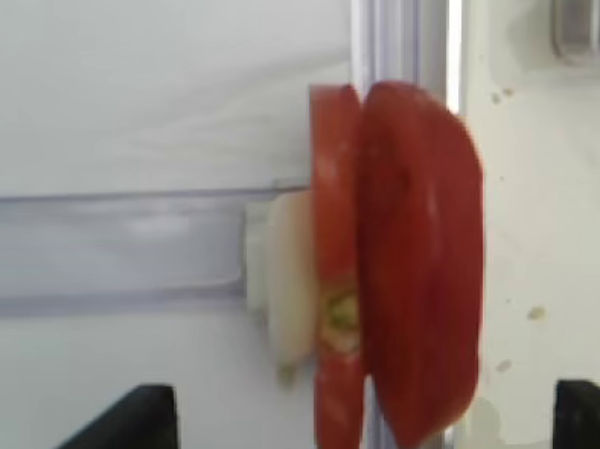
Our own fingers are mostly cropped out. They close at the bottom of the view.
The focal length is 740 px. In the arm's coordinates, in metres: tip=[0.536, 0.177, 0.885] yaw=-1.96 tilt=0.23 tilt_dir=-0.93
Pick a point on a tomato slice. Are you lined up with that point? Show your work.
Tomato slice: pixel (418, 187)
Going straight down, the gripper lands at: (338, 350)
Error right in the picture ≈ 0.016 m
Error up in the picture ≈ 0.037 m
Picture right, in the arm's axes = (cos(yaw), sin(yaw)) = (cos(-1.96), sin(-1.96)) = (-0.379, -0.925)
Picture up, in the arm's axes = (-sin(yaw), cos(yaw)) = (0.925, -0.379)
Move = error right × picture right + error up × picture up = 0.016 × (-0.379, -0.925) + 0.037 × (0.925, -0.379) = (0.028, -0.029) m
Target = tip + move = (0.536, 0.177) + (0.028, -0.029) = (0.564, 0.148) m
Distance to move = √(0.028² + (-0.029)²) = 0.040 m
Lined up (within 0.02 m)? 0.040 ≥ 0.02, so no
